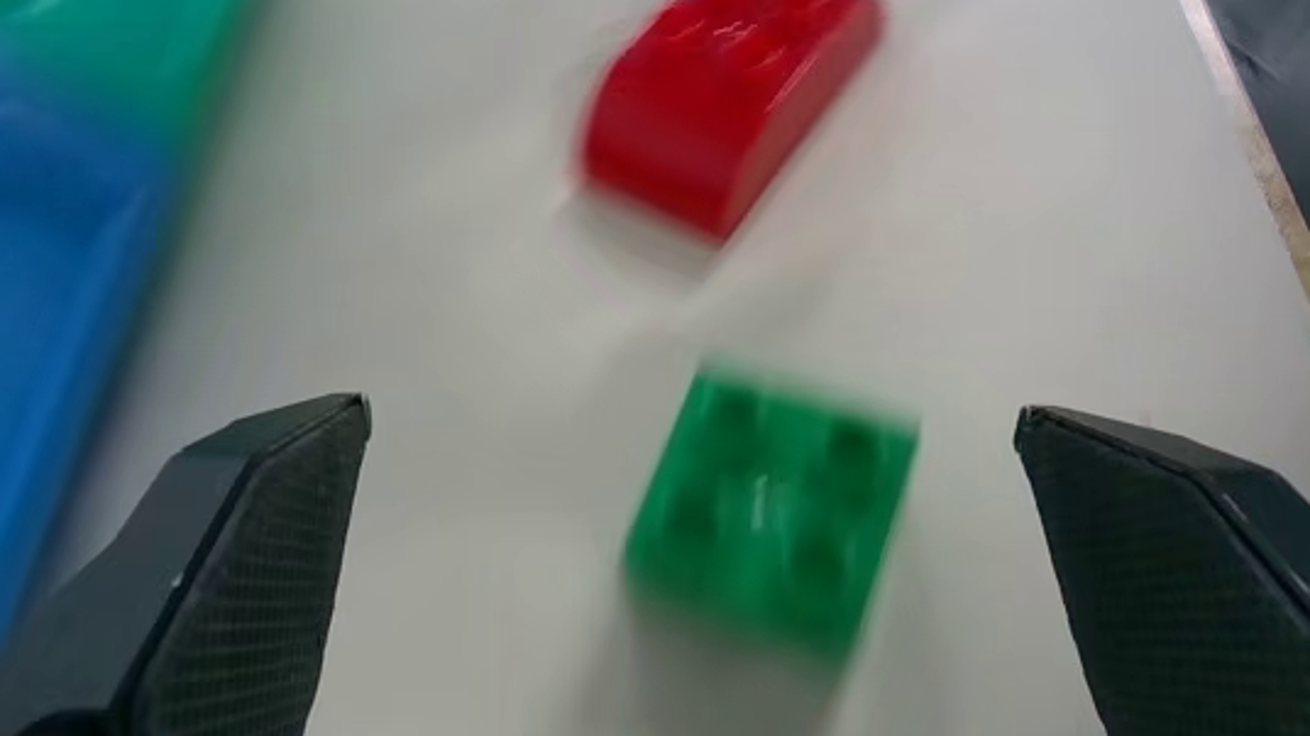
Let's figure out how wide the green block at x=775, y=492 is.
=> 3.2cm
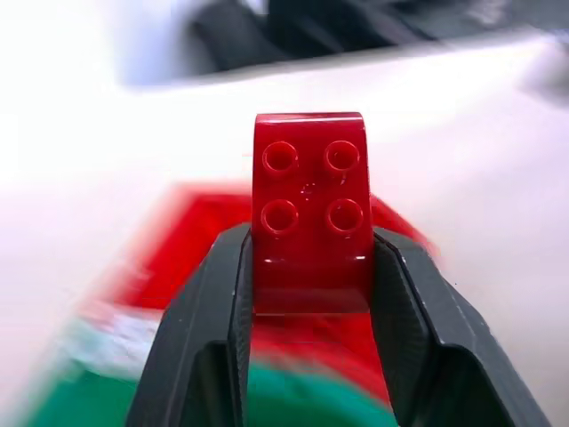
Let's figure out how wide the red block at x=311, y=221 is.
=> 2.9cm
